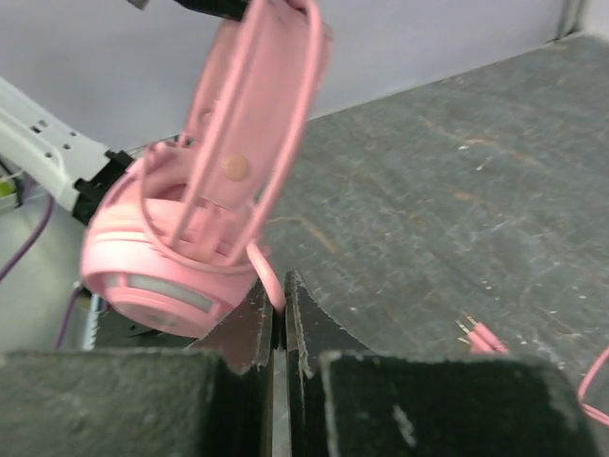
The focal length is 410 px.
**The spot at pixel (426,25) vs the spot at pixel (320,51): is the first one nearer the camera? Format: JSON**
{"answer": false}

**From the camera's point of view, which is nearer: the spot at pixel (226,301) or the spot at pixel (268,284)? Format: JSON**
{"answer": "spot at pixel (268,284)"}

**dist the spot at pixel (454,207) to the spot at pixel (559,155)? I need it in cm. Format: JSON**
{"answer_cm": 15.4}

**What's the depth to the spot at pixel (559,155)? I need it in cm. Format: JSON**
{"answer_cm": 51.6}

**Which sits closer to the camera, the spot at pixel (425,366) or the spot at pixel (454,207), in this frame? Format: JSON**
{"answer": "spot at pixel (425,366)"}

**Measure the spot at pixel (320,51) to the spot at pixel (426,25), straight line. I need it in cm. Format: JSON**
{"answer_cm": 64.1}

**How far apart, point to point, are the spot at pixel (226,301) and the spot at pixel (268,284)? I need it in cm. Format: JSON**
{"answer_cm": 9.0}

